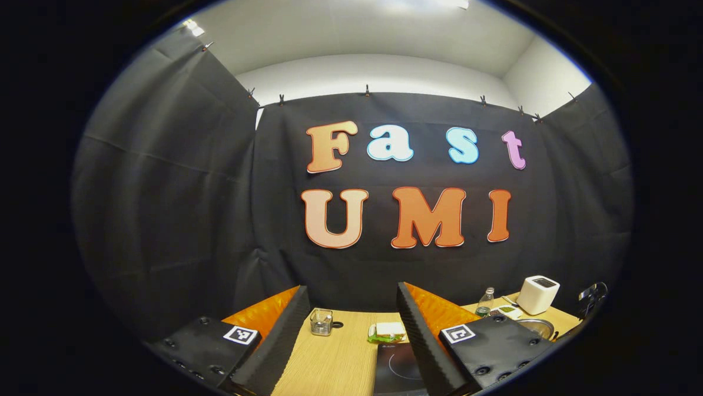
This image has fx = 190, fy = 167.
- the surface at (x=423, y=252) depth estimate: 767mm
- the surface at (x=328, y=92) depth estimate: 1051mm
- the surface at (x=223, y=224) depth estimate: 655mm
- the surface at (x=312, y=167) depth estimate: 916mm
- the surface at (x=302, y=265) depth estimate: 848mm
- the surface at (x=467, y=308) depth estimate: 605mm
